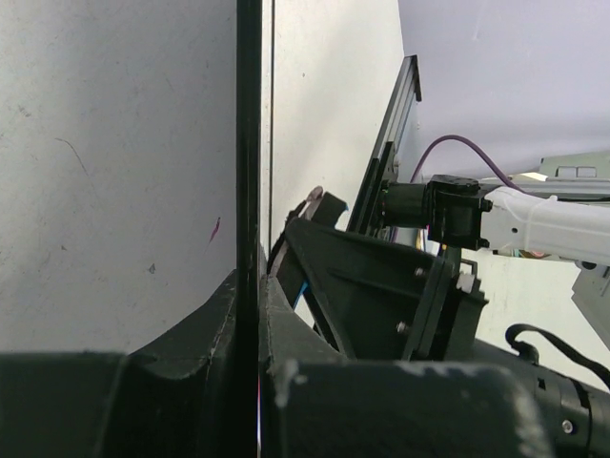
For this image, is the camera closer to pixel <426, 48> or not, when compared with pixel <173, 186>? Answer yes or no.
No.
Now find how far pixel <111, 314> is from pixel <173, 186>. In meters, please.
0.073 metres.
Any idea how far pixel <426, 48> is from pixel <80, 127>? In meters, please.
0.667 metres.
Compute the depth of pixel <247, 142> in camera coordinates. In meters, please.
0.095 metres.
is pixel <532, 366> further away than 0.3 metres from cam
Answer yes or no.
No.
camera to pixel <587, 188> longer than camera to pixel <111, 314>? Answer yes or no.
Yes.
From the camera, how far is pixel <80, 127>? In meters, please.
0.162 metres.
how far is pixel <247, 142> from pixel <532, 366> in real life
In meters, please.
0.187 metres.
